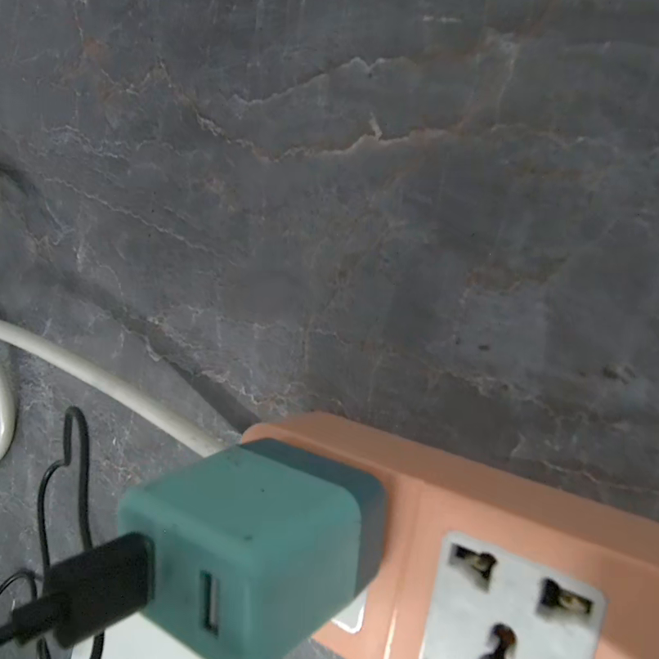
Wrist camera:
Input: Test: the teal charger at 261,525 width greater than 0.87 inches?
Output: Yes.
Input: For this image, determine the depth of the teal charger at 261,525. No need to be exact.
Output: Around 4 inches.
